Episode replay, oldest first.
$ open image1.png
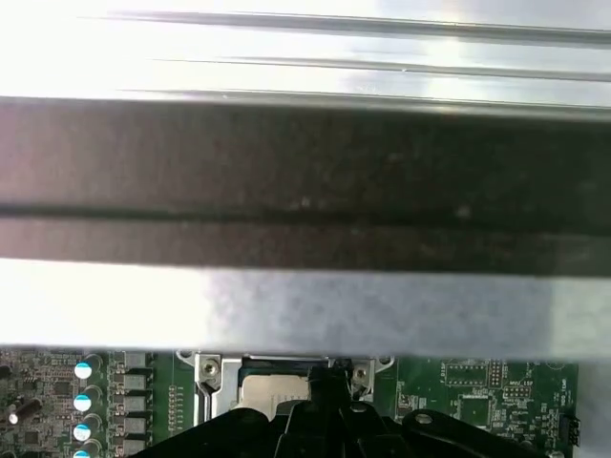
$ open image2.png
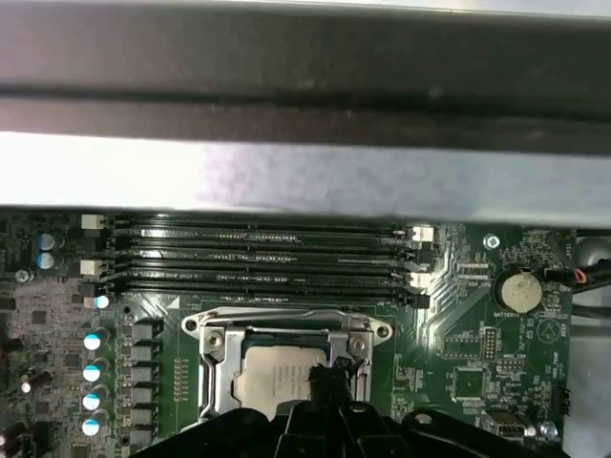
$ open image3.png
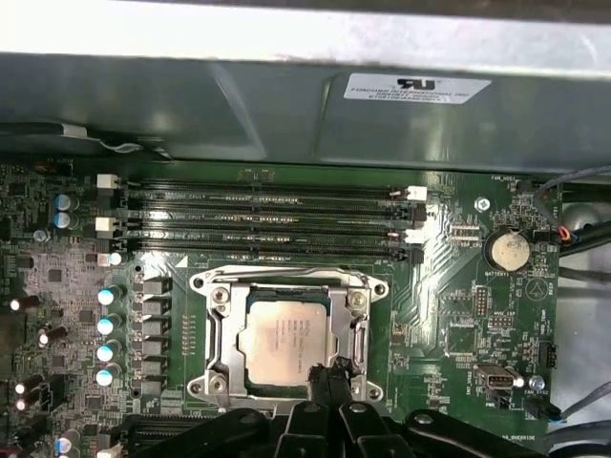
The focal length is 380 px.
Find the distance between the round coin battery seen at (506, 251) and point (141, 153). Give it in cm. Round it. 19
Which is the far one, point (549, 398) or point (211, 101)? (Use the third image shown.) point (549, 398)
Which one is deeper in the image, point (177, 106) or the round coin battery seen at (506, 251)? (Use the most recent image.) round coin battery seen at (506, 251)
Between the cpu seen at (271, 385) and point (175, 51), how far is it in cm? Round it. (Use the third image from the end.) 17
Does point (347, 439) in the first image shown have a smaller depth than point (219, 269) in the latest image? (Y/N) Y
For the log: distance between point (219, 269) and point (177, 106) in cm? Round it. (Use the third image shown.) 10
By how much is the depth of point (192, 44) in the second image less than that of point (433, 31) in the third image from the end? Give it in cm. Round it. 16
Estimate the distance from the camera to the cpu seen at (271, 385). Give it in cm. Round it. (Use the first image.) 17
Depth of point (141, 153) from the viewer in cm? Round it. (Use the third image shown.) 19
